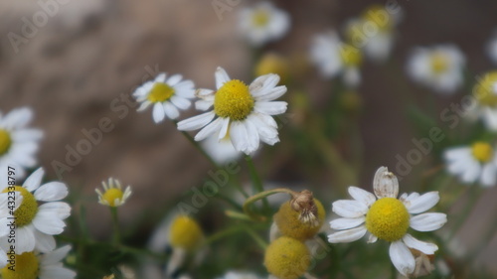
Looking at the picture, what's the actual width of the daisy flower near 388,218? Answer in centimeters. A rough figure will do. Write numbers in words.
two centimetres
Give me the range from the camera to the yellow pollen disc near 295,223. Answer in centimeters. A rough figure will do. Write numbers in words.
eighteen centimetres
